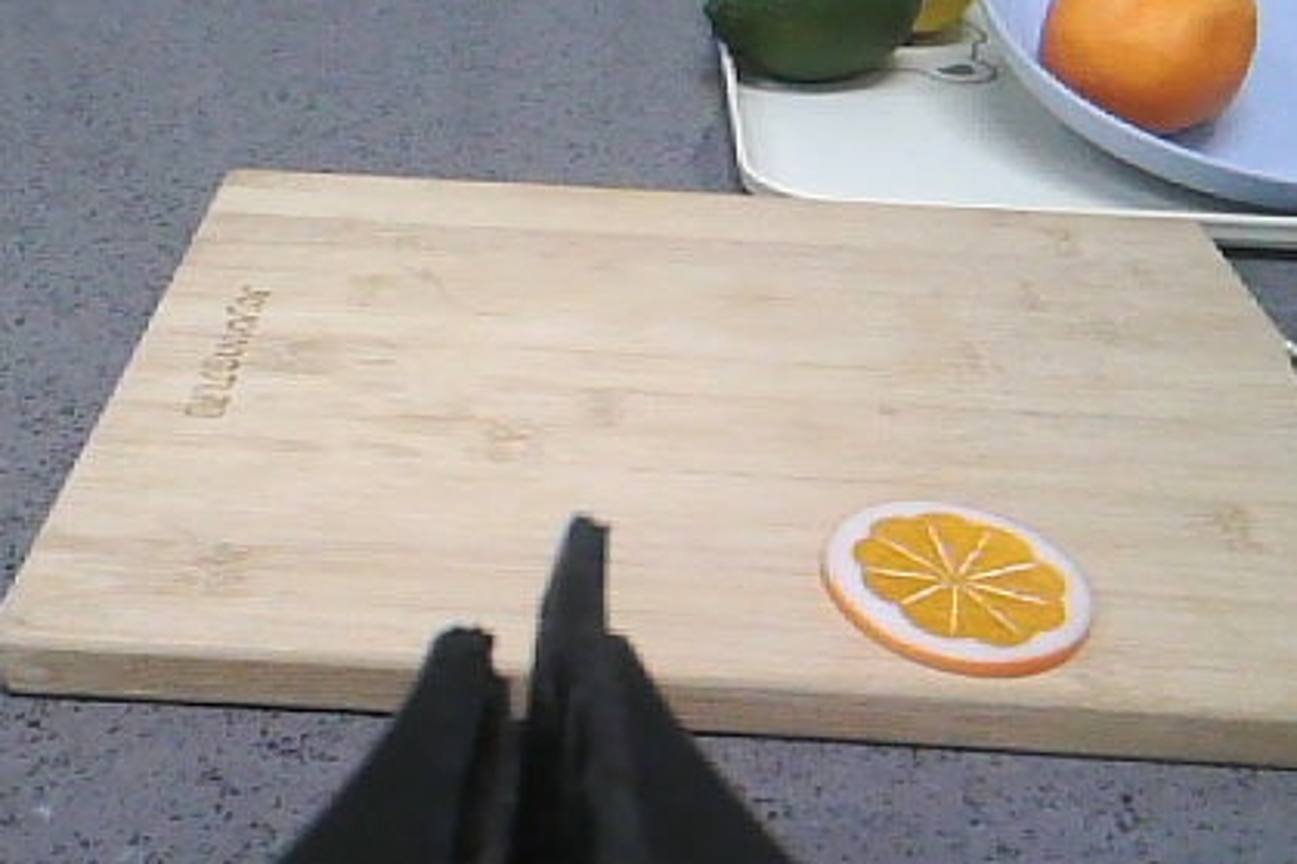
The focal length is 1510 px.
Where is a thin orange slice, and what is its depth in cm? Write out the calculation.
Pixel: (939, 580)
Endpoints: (828, 551), (1087, 625)
Apparent size = √((1087 − 828)² + (625 − 551)²) = 269 px
Actual size ≈ 5.7 cm
Distance = focal length × actual size ÷ apparent size = 1510 × 5.7 ÷ 269 = 32.0 cm
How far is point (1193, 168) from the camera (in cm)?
53.3
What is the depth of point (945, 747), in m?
0.323
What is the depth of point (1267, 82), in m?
0.608
